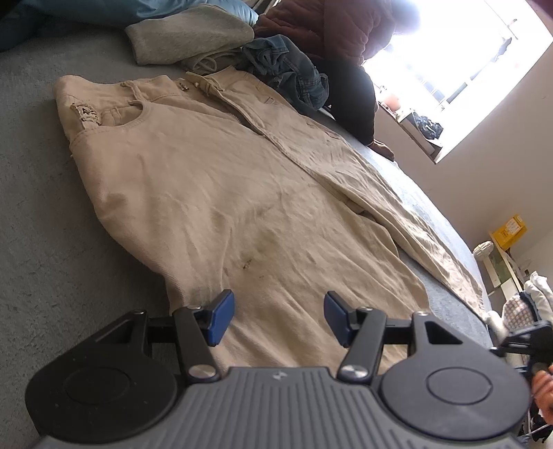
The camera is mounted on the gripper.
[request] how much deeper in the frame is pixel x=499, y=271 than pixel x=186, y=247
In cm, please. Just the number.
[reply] 97.1
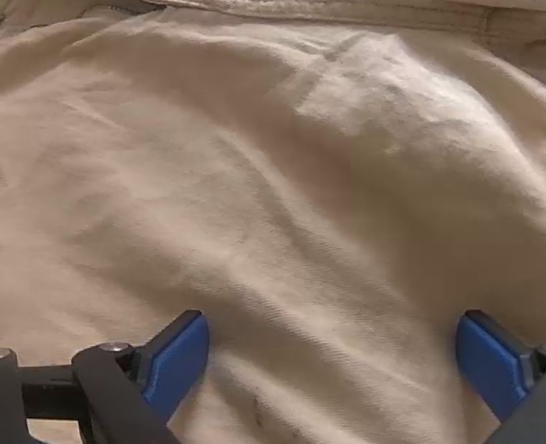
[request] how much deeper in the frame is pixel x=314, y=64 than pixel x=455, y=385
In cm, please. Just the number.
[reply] 5.1
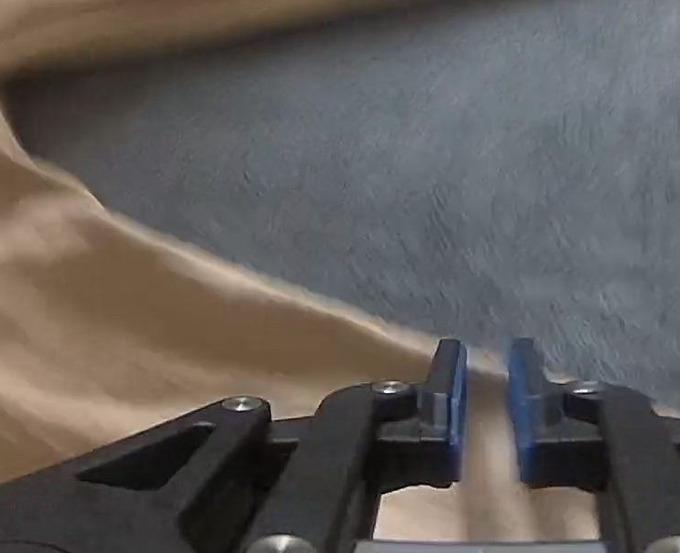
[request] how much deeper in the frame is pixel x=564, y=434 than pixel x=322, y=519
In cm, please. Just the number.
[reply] 2.2
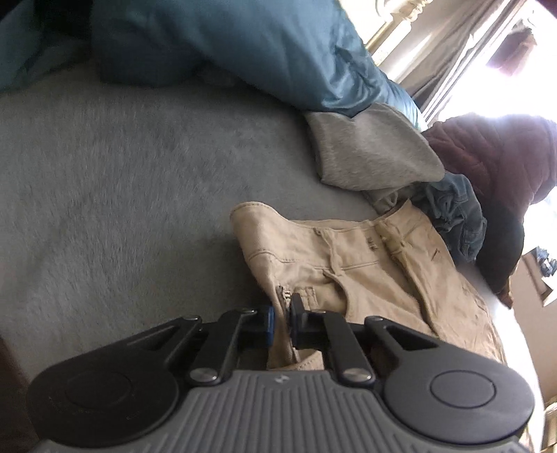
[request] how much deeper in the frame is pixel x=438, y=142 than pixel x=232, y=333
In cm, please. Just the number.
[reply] 55.0
